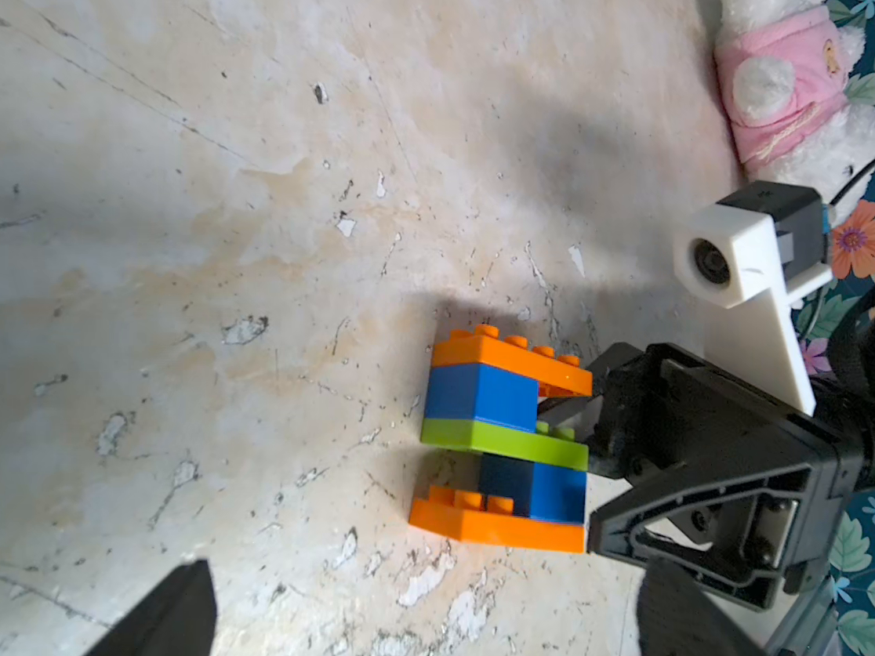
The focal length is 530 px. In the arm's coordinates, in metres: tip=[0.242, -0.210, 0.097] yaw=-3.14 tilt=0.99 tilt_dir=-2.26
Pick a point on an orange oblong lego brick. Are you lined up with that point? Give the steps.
Orange oblong lego brick: pixel (562, 378)
Going straight down, the gripper lands at: (229, 526)
Gap right in the image ≈ 0.122 m
Gap up in the image ≈ 0.045 m
Image right, in the arm's axes = (cos(yaw), sin(yaw)) = (cos(-3.14), sin(-3.14)) = (-1.000, -0.002)
Image up, in the arm's axes = (-sin(yaw), cos(yaw)) = (0.002, -1.000)
Move = gap right · image right + gap up · image up = 0.122 · (-1.000, -0.002) + 0.045 · (0.002, -1.000) = (-0.122, -0.045) m
Target = tip + move = (0.242, -0.210) + (-0.122, -0.045) = (0.120, -0.255) m
Distance to move = √((-0.122)² + (-0.045)²) = 0.130 m
Lined up (within 0.02 m)? 0.130 ≥ 0.02, so no
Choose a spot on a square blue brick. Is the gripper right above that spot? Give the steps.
Square blue brick: pixel (473, 391)
Going straight down, the gripper lands at: (229, 526)
Gap right in the image ≈ 0.076 m
Gap up in the image ≈ 0.038 m
Image right, in the arm's axes = (cos(yaw), sin(yaw)) = (cos(-3.14), sin(-3.14)) = (-1.000, -0.002)
Image up, in the arm's axes = (-sin(yaw), cos(yaw)) = (0.002, -1.000)
Move = gap right · image right + gap up · image up = 0.076 · (-1.000, -0.002) + 0.038 · (0.002, -1.000) = (-0.076, -0.038) m
Target = tip + move = (0.242, -0.210) + (-0.076, -0.038) = (0.166, -0.248) m
Distance to move = √((-0.076)² + (-0.038)²) = 0.085 m
Lined up (within 0.02 m)? 0.085 ≥ 0.02, so no
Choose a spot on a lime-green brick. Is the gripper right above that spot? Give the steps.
Lime-green brick: pixel (452, 433)
Going straight down, the gripper lands at: (229, 526)
Gap right in the image ≈ 0.074 m
Gap up in the image ≈ 0.024 m
Image right, in the arm's axes = (cos(yaw), sin(yaw)) = (cos(-3.14), sin(-3.14)) = (-1.000, -0.002)
Image up, in the arm's axes = (-sin(yaw), cos(yaw)) = (0.002, -1.000)
Move = gap right · image right + gap up · image up = 0.074 · (-1.000, -0.002) + 0.024 · (0.002, -1.000) = (-0.074, -0.024) m
Target = tip + move = (0.242, -0.210) + (-0.074, -0.024) = (0.168, -0.234) m
Distance to move = √((-0.074)² + (-0.024)²) = 0.078 m
Lined up (within 0.02 m)? 0.078 ≥ 0.02, so no
